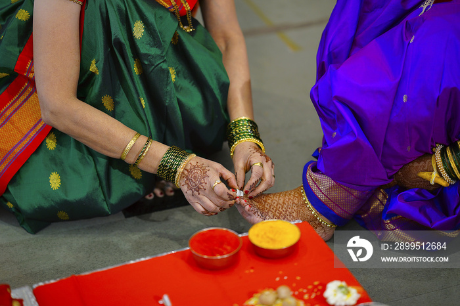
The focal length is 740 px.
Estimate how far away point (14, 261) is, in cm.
173.8
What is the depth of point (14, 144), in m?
1.756
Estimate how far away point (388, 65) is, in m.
1.613
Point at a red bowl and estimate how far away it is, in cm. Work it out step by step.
Pixel: (215, 247)
Edges: (190, 248), (240, 247)
Size in the image = sqrt((240 - 190)^2 + (248 - 247)^2) = 50 px
True size ≈ 9.3 cm
Depth = focal length * true size / size in the image = 740 * 9.3 / 50 = 137.6 cm
